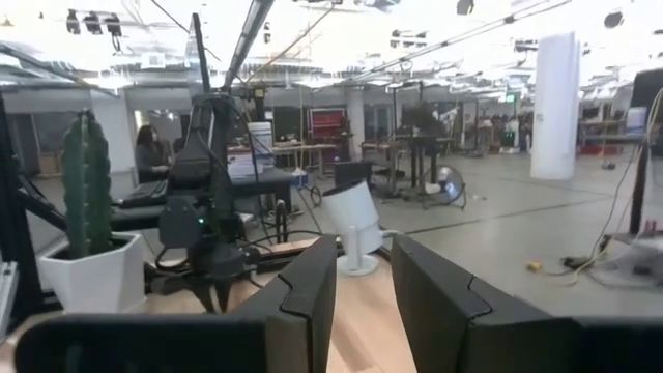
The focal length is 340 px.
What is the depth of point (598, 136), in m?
4.67
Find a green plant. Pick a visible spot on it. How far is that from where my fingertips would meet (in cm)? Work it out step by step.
Where the fingertips would meet: at (365, 245), depth ≈ 10.9 cm
Green plant: at (86, 164), depth ≈ 53.5 cm
Ahead = object depth − fingertip depth = 53.5 − 10.9 = 42.6 cm
Right of the fingertips ≈ -40.5 cm
Down from the fingertips ≈ -5.7 cm
Distance = √(ahead² + right² + down²) = √(42.6² + (-40.5)² + (-5.7)²) = 59.1 cm
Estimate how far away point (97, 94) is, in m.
4.59
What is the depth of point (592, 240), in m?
3.11
